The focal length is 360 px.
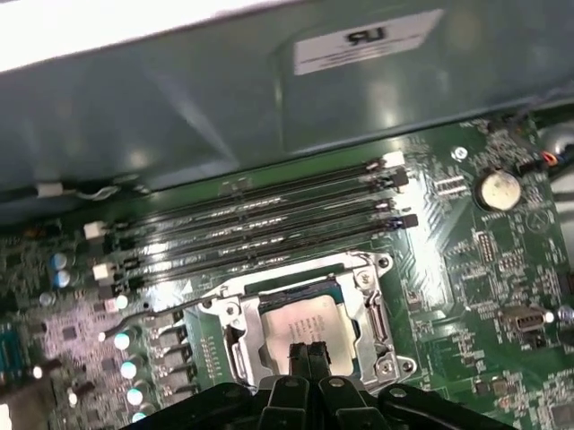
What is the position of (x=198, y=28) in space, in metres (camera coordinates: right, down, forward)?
(-0.014, -0.032, 0.058)

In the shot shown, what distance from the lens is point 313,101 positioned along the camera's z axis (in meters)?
0.109

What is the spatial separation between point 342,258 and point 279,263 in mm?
33

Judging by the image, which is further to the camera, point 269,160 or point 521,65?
point 269,160

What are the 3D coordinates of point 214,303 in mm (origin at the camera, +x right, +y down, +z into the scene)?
(-37, 44, 186)

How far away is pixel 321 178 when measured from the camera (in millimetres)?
185

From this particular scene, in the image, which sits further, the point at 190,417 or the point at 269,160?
the point at 269,160

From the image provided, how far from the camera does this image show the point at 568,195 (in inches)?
7.95

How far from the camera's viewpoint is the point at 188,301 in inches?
7.35

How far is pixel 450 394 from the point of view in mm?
186

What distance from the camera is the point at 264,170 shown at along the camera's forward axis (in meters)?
0.186

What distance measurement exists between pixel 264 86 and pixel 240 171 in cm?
10.0

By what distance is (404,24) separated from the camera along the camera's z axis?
72 mm

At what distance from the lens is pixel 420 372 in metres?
0.186

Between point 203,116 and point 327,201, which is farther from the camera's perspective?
point 327,201

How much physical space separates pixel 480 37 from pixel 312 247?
120 millimetres

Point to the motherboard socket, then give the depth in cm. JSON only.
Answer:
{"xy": [375, 304], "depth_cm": 18.1}

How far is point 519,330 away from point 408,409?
126 mm
